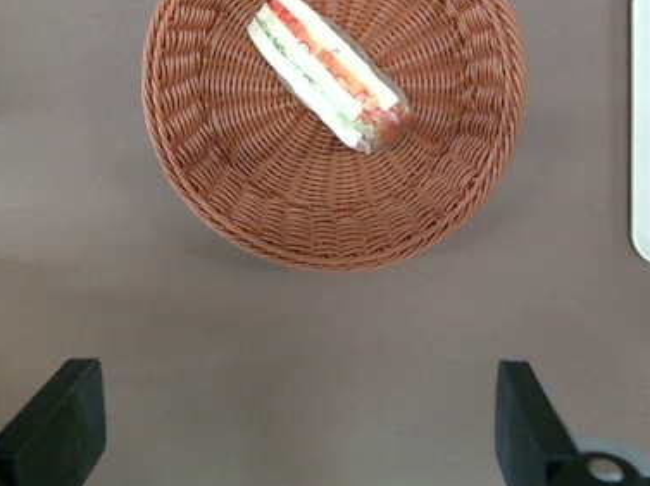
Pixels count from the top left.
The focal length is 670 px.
Should the robot move its gripper left or right to line up with the basket at (202,174)?
Answer: left
If the gripper moves 0.2 meters forward, will its fingertips overshoot the basket at (202,174)?
Answer: No.
Which horizontal direction in the frame leads the sandwich at (326,66) to the basket at (202,174)?
Answer: left
Which way in the image, up or down, should the robot move the basket at (202,174) to put it at the sandwich at (326,66)?
Answer: up
Assess: does a 0.8 meters forward motion of the gripper take the fingertips past the sandwich at (326,66)?
Answer: Yes.
